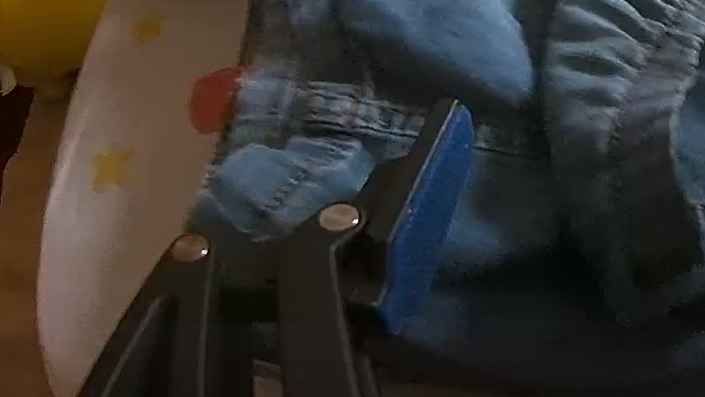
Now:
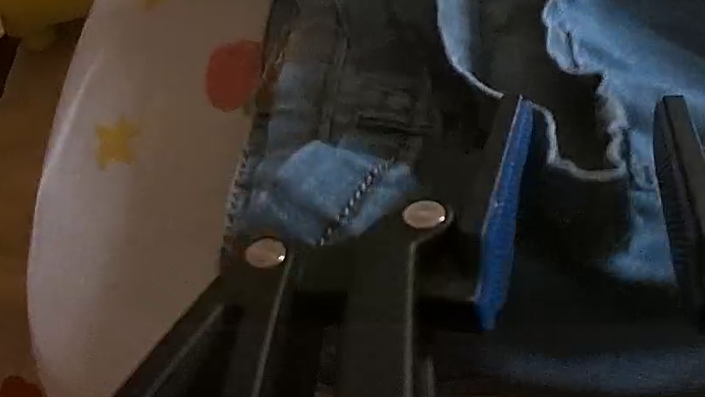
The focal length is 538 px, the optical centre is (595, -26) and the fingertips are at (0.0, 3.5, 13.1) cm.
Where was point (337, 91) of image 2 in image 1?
[288, 99]
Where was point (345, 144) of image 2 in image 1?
[289, 146]
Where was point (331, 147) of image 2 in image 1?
[271, 148]
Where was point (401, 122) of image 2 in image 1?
[340, 124]
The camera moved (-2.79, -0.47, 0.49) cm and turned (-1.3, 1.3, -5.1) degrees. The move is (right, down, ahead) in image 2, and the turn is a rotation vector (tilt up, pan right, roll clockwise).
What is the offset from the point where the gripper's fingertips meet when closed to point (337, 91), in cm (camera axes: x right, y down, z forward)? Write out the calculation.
Same point in image 1: (288, 99)
Lens distortion: too large to triangulate
Estimated depth ≈ 13.3 cm
Right of the camera ≈ -7.1 cm
Down from the camera ≈ 3.2 cm
Offset = (right, down, depth) - fingertips = (-7.1, 3.2, 13.3) - (0.0, 3.5, 13.1) = (-7.1, -0.3, 0.2) cm
Between the fingers? no
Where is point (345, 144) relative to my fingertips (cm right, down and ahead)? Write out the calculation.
Same point in image 1: (289, 146)
Lens distortion: too large to triangulate
Estimated depth ≈ 11.9 cm
Right of the camera ≈ -6.2 cm
Down from the camera ≈ 4.2 cm
Offset = (right, down, depth) - fingertips = (-6.2, 4.2, 11.9) - (0.0, 3.5, 13.1) = (-6.2, 0.7, -1.2) cm
Between the fingers? no
